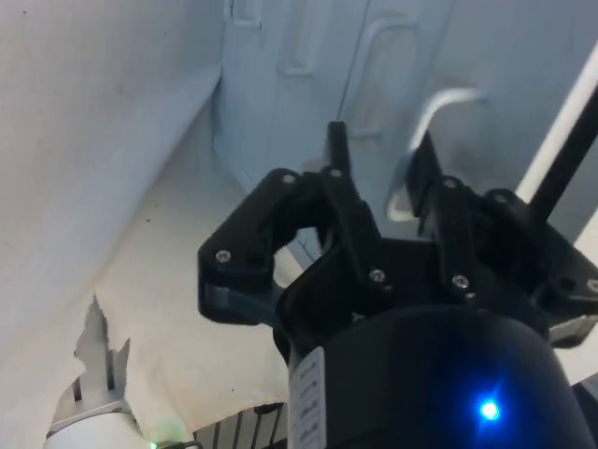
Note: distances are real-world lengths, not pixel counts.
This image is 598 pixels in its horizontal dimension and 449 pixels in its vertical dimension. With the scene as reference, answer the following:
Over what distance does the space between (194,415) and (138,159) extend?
487 mm

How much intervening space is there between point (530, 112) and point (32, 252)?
447 mm

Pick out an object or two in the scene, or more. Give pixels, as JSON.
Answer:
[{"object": "white loop handle", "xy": [439, 98]}]

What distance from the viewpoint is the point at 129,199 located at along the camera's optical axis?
1.681 ft

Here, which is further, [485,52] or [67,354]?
[67,354]

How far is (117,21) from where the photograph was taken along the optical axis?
427mm

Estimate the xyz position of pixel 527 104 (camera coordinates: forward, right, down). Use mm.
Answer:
(227, 90, -52)

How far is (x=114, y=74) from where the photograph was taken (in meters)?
0.451

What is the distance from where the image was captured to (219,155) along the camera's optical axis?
0.534 meters

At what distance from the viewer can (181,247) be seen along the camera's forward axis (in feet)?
1.998

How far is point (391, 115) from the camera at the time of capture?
303 mm

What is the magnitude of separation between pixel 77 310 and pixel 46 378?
10.6 cm

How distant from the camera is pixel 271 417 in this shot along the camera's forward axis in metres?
1.000

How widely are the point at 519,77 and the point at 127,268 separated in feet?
1.514

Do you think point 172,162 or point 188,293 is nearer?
point 172,162

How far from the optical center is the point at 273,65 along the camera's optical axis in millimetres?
411

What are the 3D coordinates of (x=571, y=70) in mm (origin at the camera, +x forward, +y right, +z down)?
(208, 98, -60)

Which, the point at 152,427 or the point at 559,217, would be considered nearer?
the point at 559,217
